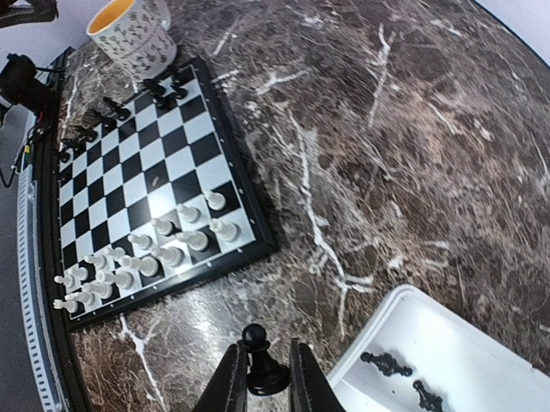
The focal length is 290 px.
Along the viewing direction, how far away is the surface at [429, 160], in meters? Approximately 0.245 m.
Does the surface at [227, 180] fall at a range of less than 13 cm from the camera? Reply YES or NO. NO.
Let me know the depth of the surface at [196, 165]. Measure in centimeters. Approximately 29.4 cm.
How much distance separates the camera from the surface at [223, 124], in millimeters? Approximately 303 mm.
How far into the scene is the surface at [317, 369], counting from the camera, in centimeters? Approximately 7.5 cm.
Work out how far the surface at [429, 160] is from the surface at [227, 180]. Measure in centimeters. Approximately 19.3 cm.
